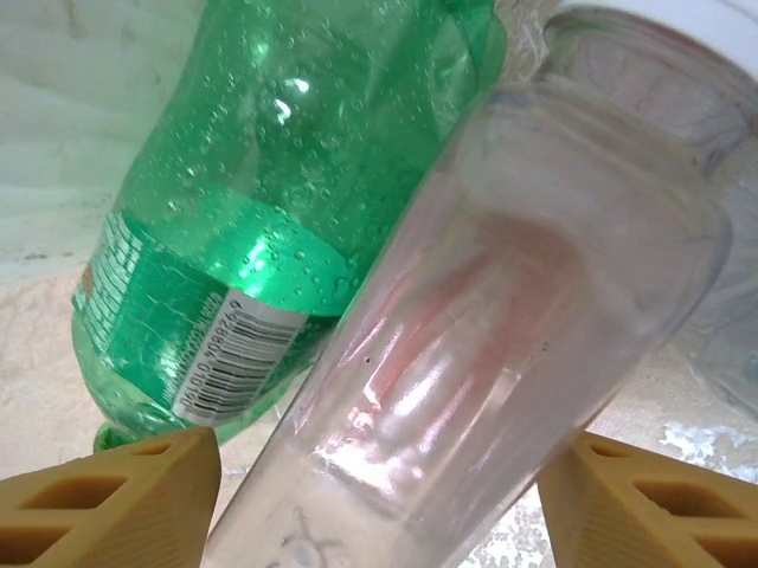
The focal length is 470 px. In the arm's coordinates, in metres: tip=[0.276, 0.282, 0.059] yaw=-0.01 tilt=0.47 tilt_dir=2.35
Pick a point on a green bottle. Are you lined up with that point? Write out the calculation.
Green bottle: pixel (261, 201)
Spot straight below the gripper: (379, 449)
Error right in the picture ≈ -0.019 m
Error up in the picture ≈ 0.049 m
Picture right, in the arm's axes = (cos(yaw), sin(yaw)) = (cos(-0.01), sin(-0.01)) = (1.000, -0.010)
Picture up, in the arm's axes = (-sin(yaw), cos(yaw)) = (0.010, 1.000)
Move = error right * picture right + error up * picture up = -0.019 * (1.000, -0.010) + 0.049 * (0.010, 1.000) = (-0.019, 0.049) m
Target = tip + move = (0.276, 0.282) + (-0.019, 0.049) = (0.257, 0.331) m
Length of the move = sqrt((-0.019)^2 + 0.049^2) = 0.053 m
Lined up (within 0.02 m)? 0.053 >= 0.02, so no
